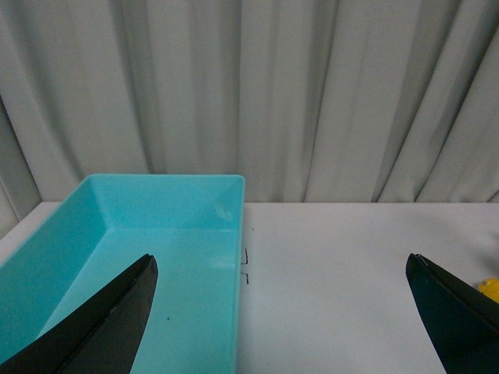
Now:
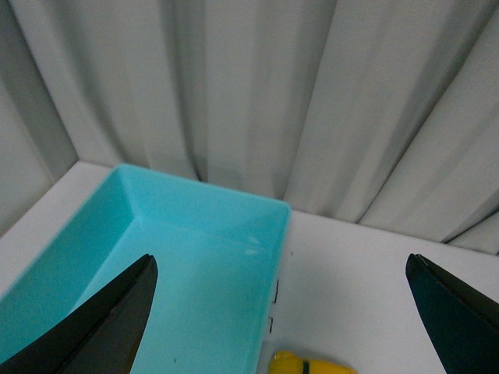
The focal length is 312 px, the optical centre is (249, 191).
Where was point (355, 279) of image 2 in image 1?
[311, 238]
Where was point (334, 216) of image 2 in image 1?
[283, 199]
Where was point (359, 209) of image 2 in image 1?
[300, 186]
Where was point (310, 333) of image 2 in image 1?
[283, 279]
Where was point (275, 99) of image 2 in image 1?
[213, 99]
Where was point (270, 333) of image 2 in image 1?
[247, 284]
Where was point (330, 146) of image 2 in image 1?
[262, 131]
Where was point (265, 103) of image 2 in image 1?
[206, 103]
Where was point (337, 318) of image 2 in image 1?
[303, 265]
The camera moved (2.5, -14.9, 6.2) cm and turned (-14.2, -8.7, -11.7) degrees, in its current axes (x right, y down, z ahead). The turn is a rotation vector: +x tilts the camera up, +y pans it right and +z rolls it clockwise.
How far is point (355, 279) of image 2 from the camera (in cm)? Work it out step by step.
In image 1: (311, 238)
Lens distortion: small
Without the rotation = (311, 238) rotated by (14.2, 8.7, 11.7) degrees = (358, 178)
Shift in y = 178 - 279 = -101 px
Pixels from centre = 178 - 191 = -13 px
Depth = (focal length × move down - pixels from centre × move ahead) / shift = (312 × (-14.9) - (-13) × 6.2) / (-101) = (-4648.8 - (-80.6)) / (-101) = -4568.2 / (-101) = 45.2 cm
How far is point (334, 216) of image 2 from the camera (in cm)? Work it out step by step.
In image 1: (283, 199)
Lens distortion: small
Without the rotation = (283, 199) rotated by (14.2, 8.7, 11.7) degrees = (339, 132)
Shift in y = 132 - 216 = -84 px
Pixels from centre = 132 - 191 = -59 px
Depth = (focal length × move down - pixels from centre × move ahead) / shift = (312 × (-14.9) - (-59) × 6.2) / (-84) = (-4648.8 - (-365.8)) / (-84) = -4283 / (-84) = 51.0 cm
